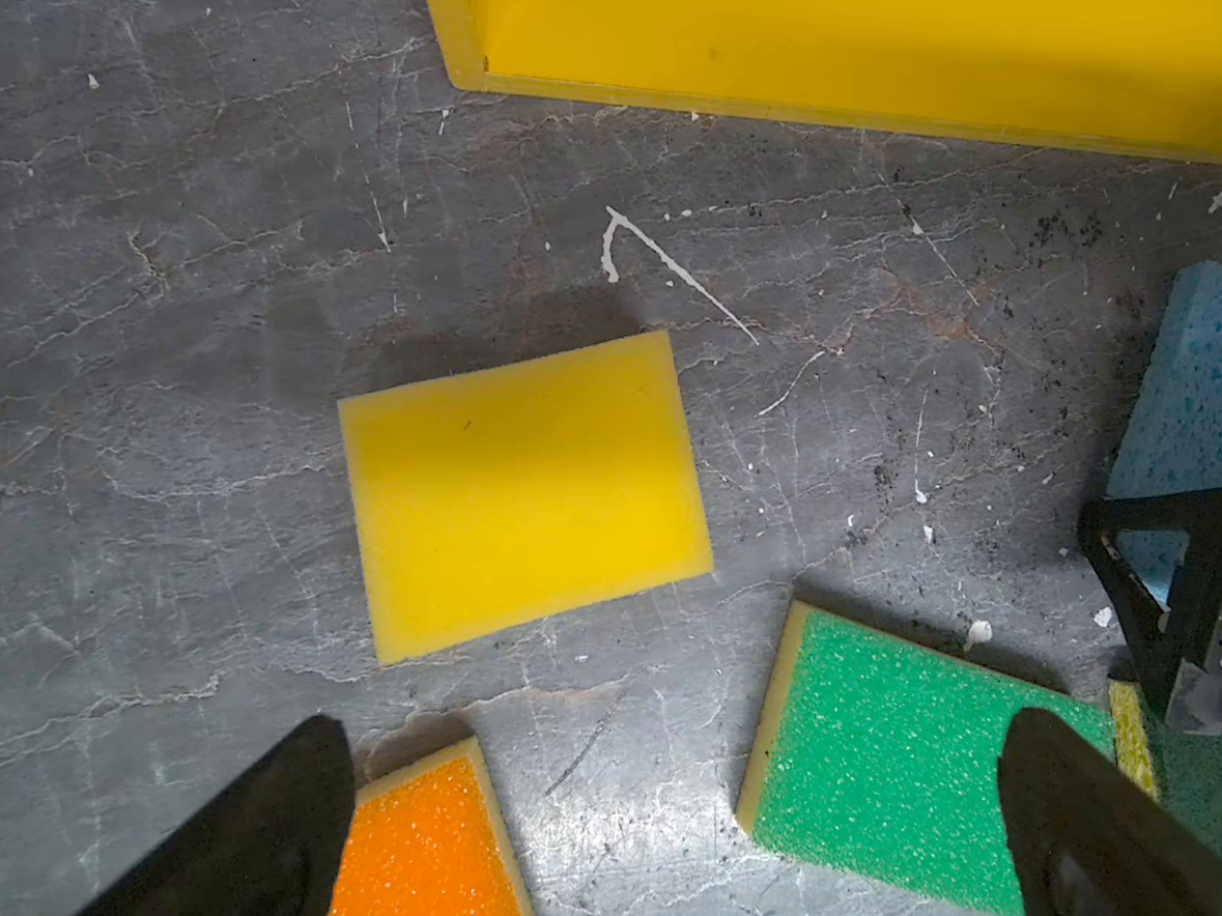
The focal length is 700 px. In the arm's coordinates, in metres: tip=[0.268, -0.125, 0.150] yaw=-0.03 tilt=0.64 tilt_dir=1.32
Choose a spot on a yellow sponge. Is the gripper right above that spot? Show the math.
Yellow sponge: pixel (521, 491)
Where the gripper would land: (603, 601)
Offset right in the image ~ -0.026 m
Offset up in the image ~ 0.034 m
Image right, in the arm's axes = (cos(yaw), sin(yaw)) = (cos(-0.03), sin(-0.03)) = (1.000, -0.030)
Image up, in the arm's axes = (-sin(yaw), cos(yaw)) = (0.030, 1.000)
Move = offset right * image right + offset up * image up = -0.026 * (1.000, -0.030) + 0.034 * (0.030, 1.000) = (-0.025, 0.035) m
Target = tip + move = (0.268, -0.125) + (-0.025, 0.035) = (0.243, -0.090) m
Length of the move = sqrt((-0.025)**2 + 0.035**2) = 0.043 m
Lined up (within 0.02 m)? 0.043 >= 0.02, so no
